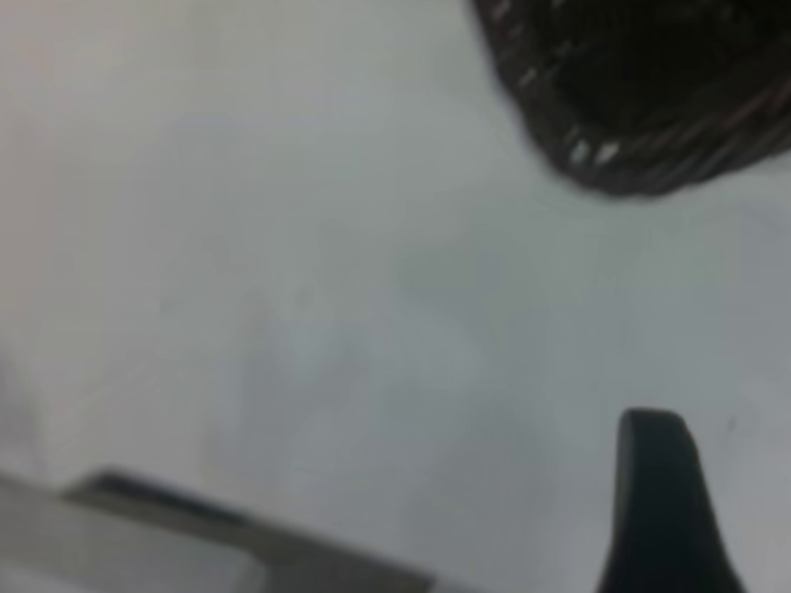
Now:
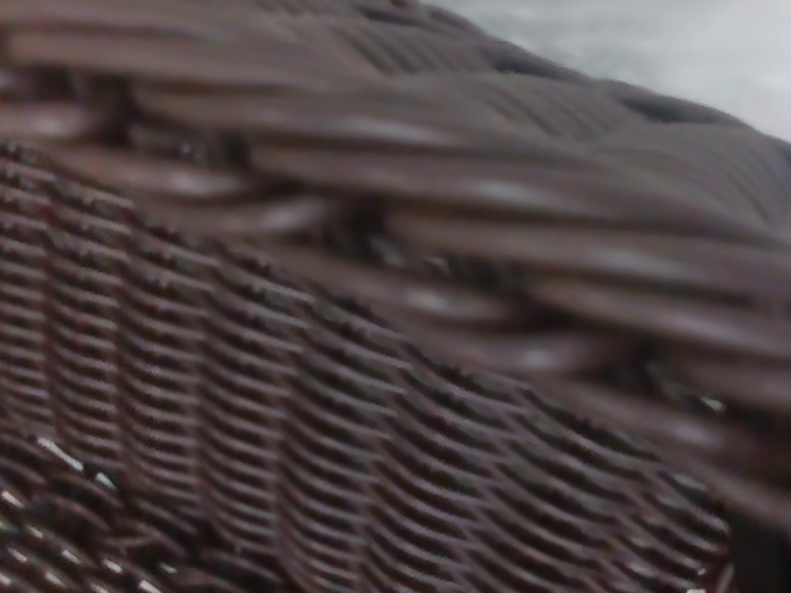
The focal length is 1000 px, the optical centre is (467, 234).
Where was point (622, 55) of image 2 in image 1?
out of view
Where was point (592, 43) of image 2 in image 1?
out of view
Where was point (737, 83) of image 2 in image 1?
out of view
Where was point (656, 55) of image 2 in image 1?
out of view
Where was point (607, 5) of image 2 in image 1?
out of view
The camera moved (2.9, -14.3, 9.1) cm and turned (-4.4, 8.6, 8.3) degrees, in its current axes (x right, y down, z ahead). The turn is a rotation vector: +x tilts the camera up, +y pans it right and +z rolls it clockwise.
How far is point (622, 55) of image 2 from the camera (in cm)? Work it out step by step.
Match in image 1: out of view, so can't triangulate
Estimated depth ≈ 18.4 cm
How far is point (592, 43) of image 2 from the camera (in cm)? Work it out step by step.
Match in image 1: out of view, so can't triangulate
Estimated depth ≈ 18.6 cm
